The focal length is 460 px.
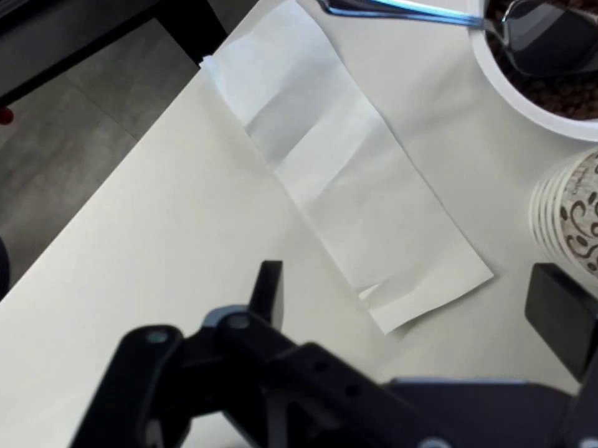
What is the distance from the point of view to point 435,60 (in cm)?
30.9

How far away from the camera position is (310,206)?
31.1 centimetres

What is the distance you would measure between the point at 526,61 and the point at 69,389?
36.5 centimetres

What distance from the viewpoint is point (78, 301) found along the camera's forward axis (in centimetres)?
32.7

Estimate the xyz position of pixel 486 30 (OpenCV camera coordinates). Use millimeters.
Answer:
(105, -108, 251)

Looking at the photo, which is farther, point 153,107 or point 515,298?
point 153,107

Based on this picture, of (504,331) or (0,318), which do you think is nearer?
(504,331)

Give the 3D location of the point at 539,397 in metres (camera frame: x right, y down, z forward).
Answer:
(0.048, 0.035, 0.090)

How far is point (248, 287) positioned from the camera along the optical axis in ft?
1.030

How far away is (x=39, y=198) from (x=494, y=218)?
128.9 cm

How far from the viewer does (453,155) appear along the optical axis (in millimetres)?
306

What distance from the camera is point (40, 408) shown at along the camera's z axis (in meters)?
0.325

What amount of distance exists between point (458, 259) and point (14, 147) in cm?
135.0

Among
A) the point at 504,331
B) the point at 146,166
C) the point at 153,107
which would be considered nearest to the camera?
the point at 504,331

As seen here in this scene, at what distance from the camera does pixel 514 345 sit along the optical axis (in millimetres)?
295

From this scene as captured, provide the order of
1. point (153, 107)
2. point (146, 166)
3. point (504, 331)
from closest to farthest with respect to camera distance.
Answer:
point (504, 331), point (146, 166), point (153, 107)

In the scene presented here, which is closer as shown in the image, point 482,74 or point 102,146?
point 482,74

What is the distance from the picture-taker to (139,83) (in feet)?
4.145

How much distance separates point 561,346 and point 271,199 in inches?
8.36

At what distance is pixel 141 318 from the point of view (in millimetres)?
321

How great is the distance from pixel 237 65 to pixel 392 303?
19.7 cm

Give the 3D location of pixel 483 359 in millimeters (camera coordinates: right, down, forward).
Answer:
(122, 90, 297)

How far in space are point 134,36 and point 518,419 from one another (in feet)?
4.591
